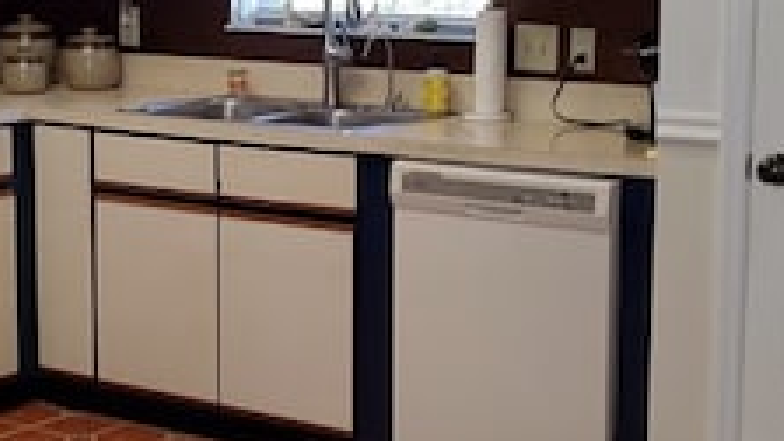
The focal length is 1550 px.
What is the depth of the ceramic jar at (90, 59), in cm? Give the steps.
Edge pixels: (89, 26), (89, 91)
Real size ≈ 21.6 cm
Apparent size = 91 - 26 = 65 px
Distance from the camera = focal length × real size / apparent size = 1550 × 21.6 / 65 = 515.1 cm
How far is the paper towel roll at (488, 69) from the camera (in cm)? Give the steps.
Edge pixels: (493, 3), (488, 121)
Real size ≈ 32.6 cm
Apparent size = √((493 - 488)² + (121 - 3)²) = 118 px
Distance from the camera = focal length × real size / apparent size = 1550 × 32.6 / 118 = 428.2 cm
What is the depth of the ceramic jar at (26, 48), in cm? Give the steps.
Edge pixels: (26, 13), (26, 93)
Real size ≈ 26.3 cm
Apparent size = 93 - 13 = 80 px
Distance from the camera = focal length × real size / apparent size = 1550 × 26.3 / 80 = 509.6 cm
